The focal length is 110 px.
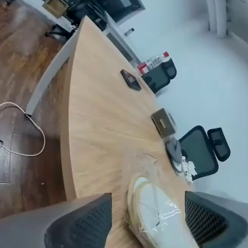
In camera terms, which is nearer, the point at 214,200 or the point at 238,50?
the point at 214,200

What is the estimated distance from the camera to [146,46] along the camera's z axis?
2.23 meters

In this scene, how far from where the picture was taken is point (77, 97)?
0.17m

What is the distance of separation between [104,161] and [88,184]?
4.2 centimetres

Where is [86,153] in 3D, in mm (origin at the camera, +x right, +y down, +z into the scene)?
(-46, 35, 136)

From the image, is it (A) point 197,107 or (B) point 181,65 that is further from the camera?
(B) point 181,65

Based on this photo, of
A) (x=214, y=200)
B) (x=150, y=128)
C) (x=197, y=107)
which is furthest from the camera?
(x=197, y=107)

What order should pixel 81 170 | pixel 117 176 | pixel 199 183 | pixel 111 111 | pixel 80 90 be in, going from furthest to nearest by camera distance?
pixel 199 183 > pixel 111 111 > pixel 80 90 > pixel 117 176 > pixel 81 170

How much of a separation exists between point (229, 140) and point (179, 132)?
0.73m

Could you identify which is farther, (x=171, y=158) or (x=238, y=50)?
(x=238, y=50)

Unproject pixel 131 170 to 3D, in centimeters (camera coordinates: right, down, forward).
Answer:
(1.2, 8.1, 18.9)

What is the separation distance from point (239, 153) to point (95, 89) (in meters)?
1.72

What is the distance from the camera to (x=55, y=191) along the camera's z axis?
653 mm

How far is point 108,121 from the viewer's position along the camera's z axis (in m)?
0.21

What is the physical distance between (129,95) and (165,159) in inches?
10.19

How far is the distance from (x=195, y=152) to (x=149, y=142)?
0.87 m

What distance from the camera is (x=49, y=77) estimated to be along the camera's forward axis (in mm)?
605

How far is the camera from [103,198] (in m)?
0.08

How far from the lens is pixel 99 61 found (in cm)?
31.6

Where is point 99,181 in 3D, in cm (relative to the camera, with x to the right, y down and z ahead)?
(-3.1, 6.7, 12.7)

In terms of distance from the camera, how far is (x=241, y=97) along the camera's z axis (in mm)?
1089

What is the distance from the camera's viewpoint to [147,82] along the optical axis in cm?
157.3

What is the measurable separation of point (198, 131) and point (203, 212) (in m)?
1.09
